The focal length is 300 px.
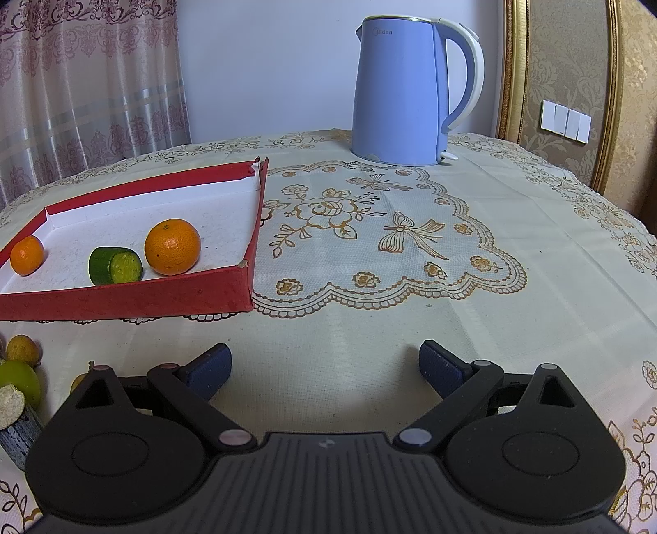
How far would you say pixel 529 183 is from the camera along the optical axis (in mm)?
379

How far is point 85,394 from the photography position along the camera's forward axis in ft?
0.20

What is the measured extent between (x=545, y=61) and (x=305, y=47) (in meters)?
0.77

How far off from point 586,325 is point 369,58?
409 millimetres

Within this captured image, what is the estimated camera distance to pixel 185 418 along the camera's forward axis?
0.200 ft

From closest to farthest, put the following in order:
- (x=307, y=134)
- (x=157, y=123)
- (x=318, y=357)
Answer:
(x=318, y=357) → (x=307, y=134) → (x=157, y=123)

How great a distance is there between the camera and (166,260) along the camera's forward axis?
0.627 feet

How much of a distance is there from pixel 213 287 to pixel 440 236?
186 millimetres

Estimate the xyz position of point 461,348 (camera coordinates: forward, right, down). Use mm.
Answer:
(154, 74, 42)

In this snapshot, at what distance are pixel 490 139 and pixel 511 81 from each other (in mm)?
218

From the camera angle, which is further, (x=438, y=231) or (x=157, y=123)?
(x=157, y=123)

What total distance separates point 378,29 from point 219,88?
94.0 centimetres

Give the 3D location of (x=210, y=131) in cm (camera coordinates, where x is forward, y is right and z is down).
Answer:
(113.2, -48.5, -59.6)

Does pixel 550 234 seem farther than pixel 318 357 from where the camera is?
Yes

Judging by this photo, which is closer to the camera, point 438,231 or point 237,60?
point 438,231

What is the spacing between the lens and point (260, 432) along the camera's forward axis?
4.74 inches

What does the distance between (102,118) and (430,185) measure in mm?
1083

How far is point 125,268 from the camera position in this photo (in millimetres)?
186

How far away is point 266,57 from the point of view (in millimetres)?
891

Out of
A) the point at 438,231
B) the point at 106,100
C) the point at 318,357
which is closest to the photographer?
the point at 318,357

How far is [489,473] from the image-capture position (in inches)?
1.60

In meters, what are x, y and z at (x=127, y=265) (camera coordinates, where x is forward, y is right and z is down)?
(0.186, -0.142, -0.005)

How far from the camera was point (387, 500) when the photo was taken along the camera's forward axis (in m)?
0.04
